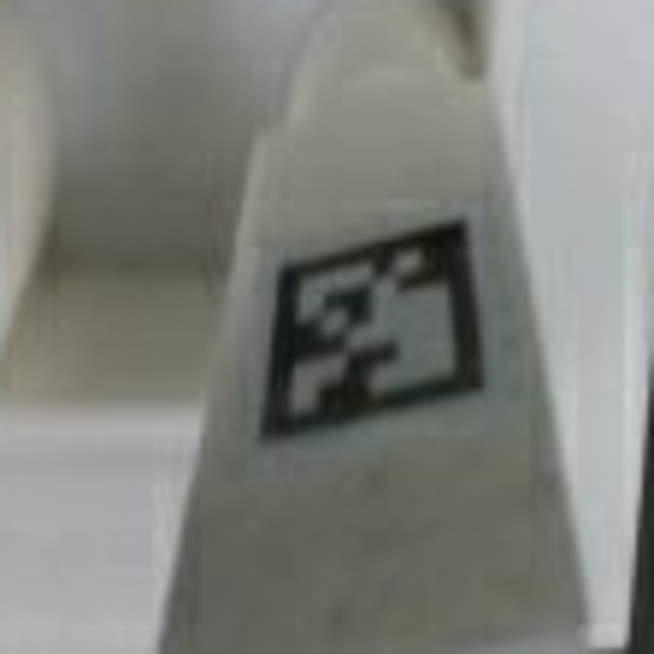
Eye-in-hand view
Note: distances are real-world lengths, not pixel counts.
(1) Estimate the distance that separates the spot at pixel (497, 2) and the spot at pixel (203, 391). Reply in plain English.
Solution: I'd say 0.05 m.
(2) Estimate depth: the spot at pixel (609, 144). Reply in plain English.
Solution: Estimated at 0.13 m.
(3) How far does the camera sit from the spot at pixel (215, 138)? Reply in plain English.
Solution: It's about 0.15 m away.
(4) farther from camera: the spot at pixel (433, 427) or the spot at pixel (203, 391)? Reply in plain English.
Solution: The spot at pixel (203, 391), I'd say.
(5) Let me know the depth of the spot at pixel (645, 321). Reply in plain English.
Solution: I'd say 0.13 m.
(6) What depth does the camera see the spot at pixel (497, 2) at? Reply in plain English.
Solution: The spot at pixel (497, 2) sits about 0.12 m away.
(7) I need to know if the spot at pixel (26, 556) is closer than 0.075 m to the camera.
Solution: No
(8) Determine the distance from the spot at pixel (609, 144) to the spot at pixel (433, 427). Reply in plain English.
Solution: It's about 0.06 m.
